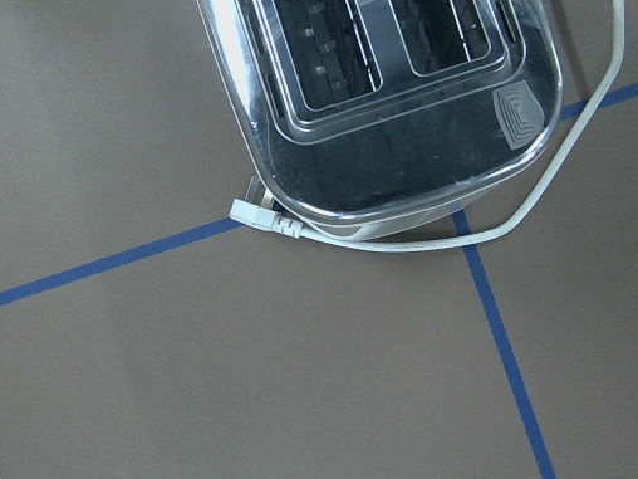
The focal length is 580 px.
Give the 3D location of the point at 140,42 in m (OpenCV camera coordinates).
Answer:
(-0.144, -0.159, 0.471)

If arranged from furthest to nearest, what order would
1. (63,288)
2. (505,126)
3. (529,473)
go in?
(63,288) → (529,473) → (505,126)

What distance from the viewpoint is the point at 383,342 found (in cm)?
44.2

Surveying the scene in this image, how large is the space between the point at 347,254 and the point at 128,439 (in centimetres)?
21.8

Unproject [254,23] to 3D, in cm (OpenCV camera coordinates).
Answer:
(-3.1, -10.4, 27.8)

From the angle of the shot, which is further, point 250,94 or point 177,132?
point 177,132

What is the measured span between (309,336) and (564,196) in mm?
221

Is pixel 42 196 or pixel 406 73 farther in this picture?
pixel 42 196

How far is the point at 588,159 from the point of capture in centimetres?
43.6

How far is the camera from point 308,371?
0.445 m

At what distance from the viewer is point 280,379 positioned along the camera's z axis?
1.466ft

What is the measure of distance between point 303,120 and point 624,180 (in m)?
0.291

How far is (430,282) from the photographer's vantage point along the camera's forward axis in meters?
0.441

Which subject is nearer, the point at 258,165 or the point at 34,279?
the point at 258,165

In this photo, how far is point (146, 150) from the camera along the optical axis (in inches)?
18.32

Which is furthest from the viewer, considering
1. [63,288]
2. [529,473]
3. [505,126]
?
[63,288]

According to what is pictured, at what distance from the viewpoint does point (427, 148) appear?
0.263m

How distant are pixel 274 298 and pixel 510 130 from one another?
24.4 cm

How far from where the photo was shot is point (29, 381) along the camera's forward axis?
1.518ft

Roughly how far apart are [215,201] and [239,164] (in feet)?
0.114

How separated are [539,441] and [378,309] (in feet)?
0.500

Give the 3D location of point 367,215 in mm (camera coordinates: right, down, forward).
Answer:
(22, -11, 268)

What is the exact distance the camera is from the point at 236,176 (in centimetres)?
45.8
